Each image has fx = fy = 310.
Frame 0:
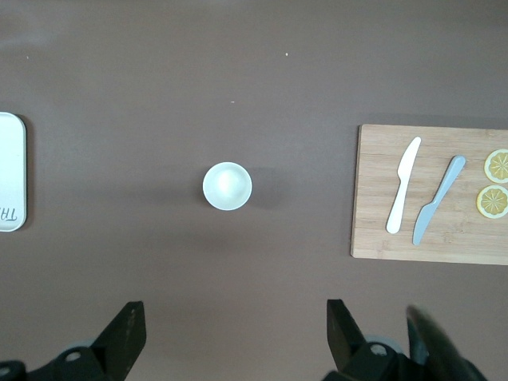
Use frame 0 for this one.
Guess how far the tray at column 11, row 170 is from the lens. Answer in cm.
~57.6 cm.
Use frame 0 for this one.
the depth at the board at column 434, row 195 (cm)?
~54.1 cm.
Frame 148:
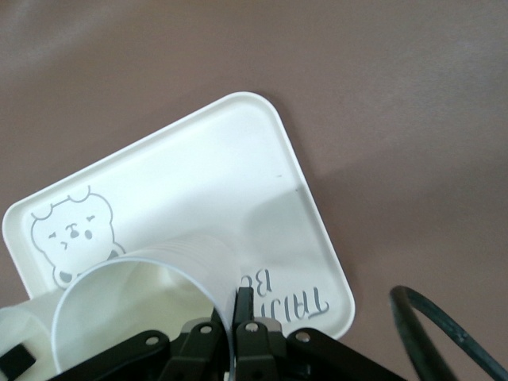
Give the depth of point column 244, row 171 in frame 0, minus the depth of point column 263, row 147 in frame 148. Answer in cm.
23.0 cm.
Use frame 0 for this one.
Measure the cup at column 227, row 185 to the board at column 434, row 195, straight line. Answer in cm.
~36.4 cm.
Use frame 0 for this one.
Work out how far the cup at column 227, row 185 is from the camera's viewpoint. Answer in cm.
~53.7 cm.
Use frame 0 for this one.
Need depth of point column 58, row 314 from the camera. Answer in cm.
~59.6 cm.
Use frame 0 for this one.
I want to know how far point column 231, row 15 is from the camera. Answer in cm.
~54.7 cm.
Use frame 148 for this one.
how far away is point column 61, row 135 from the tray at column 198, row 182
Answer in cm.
~15.4 cm.
